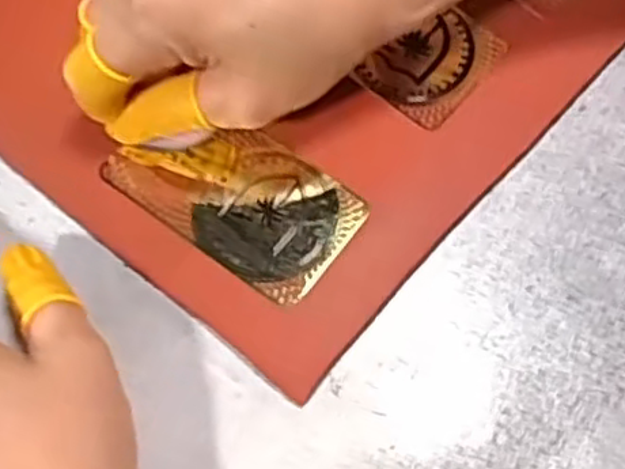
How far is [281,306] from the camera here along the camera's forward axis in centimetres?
29.1

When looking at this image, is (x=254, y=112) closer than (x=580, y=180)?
Yes

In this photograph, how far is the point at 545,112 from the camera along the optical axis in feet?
1.06

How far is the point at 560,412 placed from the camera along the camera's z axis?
28.0 cm

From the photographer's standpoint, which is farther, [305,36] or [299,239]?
[299,239]

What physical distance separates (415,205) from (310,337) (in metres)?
0.06

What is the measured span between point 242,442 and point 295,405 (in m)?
0.02

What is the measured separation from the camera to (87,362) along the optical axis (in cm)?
25.2

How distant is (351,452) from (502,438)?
0.164 feet

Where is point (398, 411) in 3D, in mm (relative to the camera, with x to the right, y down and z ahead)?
(29, 59, 282)

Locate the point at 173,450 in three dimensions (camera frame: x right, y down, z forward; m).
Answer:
(-0.045, 0.070, 0.277)

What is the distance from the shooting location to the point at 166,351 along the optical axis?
293mm

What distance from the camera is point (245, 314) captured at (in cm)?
29.1

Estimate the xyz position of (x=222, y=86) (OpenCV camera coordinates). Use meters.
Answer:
(-0.028, -0.046, 0.281)

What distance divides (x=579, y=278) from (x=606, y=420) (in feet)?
0.17

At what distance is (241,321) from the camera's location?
0.29 meters

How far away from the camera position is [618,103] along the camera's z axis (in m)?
0.33

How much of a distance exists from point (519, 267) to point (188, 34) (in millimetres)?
135

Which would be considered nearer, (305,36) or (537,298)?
(305,36)

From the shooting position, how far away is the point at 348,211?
30.4 cm

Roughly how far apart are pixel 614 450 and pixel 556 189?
0.10 metres
